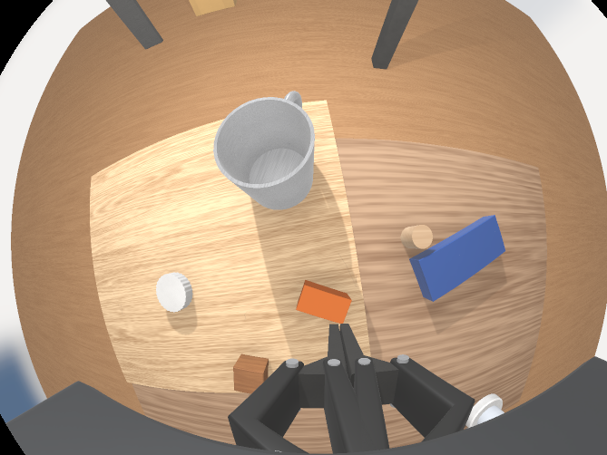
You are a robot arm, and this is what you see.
From the TCP, which is closer: the block seen at (249,372) or the mug?
the block

Please state the horizontal and vertical adjustment that aligns the gripper's axis with the cylinder. A rough figure will do. Write numbers in words.
ten centimetres right, six centimetres up

Looking down from my wrist, is the cap off to my left? Yes or no?
yes

By how much should the gripper move forward to bring its tips level with the cap? A rough figure will do. Write numbers in words.
thirteen centimetres

Check whether the end effector's approach axis comes within 3.1 centimetres of the block seen at (323,302). Yes or no?
yes

Check whether the block seen at (457,257) sits less than 9 centimetres away from the jaw tips. Yes or no?
no

The spot at pixel (229,131), left or right of the fingertips, and how much? A rough figure will do. Write numbers in words.
nine centimetres left

I'm trying to aim at the spot at pixel (399,339) — tell me the sideways and up/down shift. A rough figure will do. Write numbers in words.
ten centimetres right, eight centimetres down

